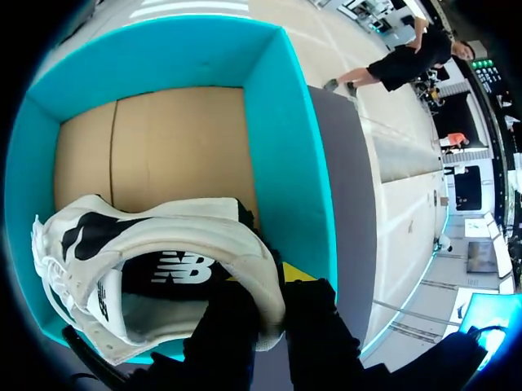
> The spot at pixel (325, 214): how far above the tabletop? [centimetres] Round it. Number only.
13
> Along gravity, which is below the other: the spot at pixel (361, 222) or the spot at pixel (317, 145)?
spot at pixel (361, 222)
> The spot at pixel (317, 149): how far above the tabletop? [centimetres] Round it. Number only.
13
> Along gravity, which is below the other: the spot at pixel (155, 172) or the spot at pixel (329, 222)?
spot at pixel (155, 172)
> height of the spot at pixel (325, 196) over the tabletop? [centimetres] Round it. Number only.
13
